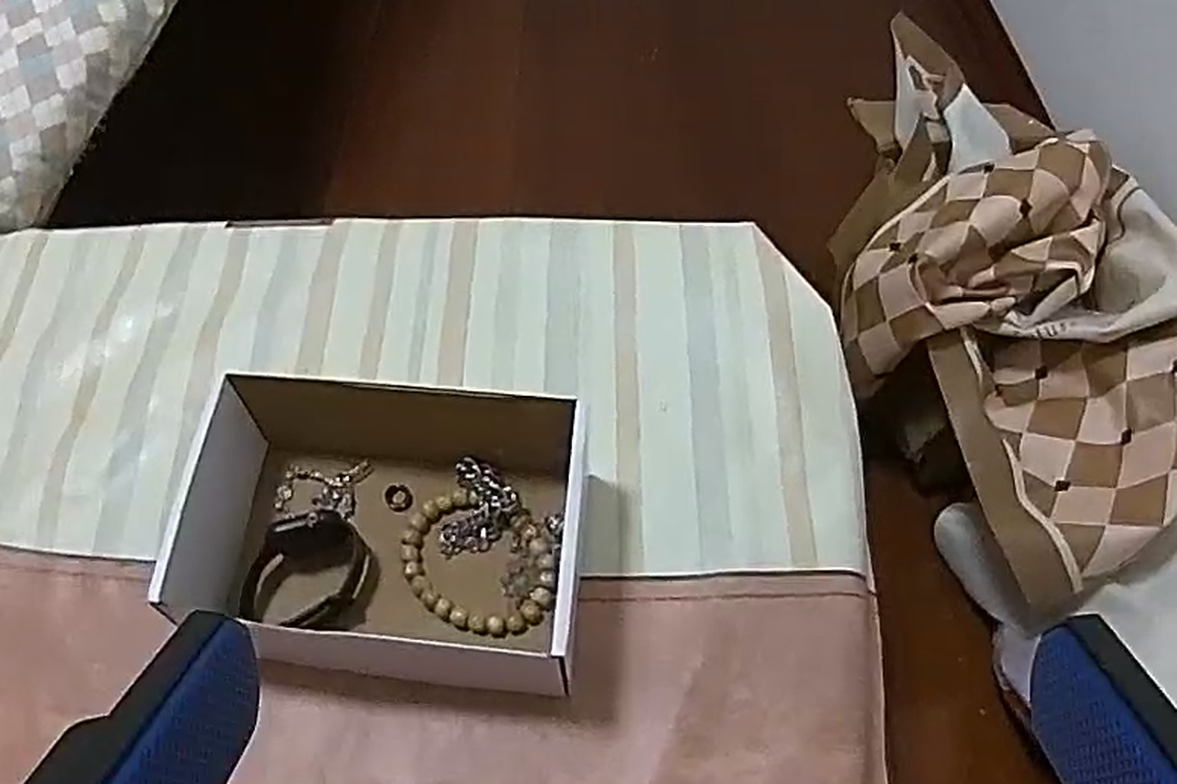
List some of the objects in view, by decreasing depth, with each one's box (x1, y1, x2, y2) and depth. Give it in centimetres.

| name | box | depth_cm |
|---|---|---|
| white cardboard box | [150, 375, 588, 698] | 44.8 |
| black wristband | [243, 510, 378, 629] | 42.5 |

